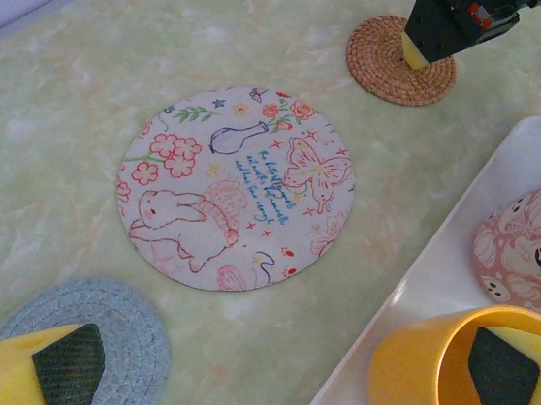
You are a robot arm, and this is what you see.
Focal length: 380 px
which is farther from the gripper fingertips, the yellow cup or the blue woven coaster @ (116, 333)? the blue woven coaster
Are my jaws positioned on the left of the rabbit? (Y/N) N
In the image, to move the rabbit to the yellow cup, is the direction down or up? down
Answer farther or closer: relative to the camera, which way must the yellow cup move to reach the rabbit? farther
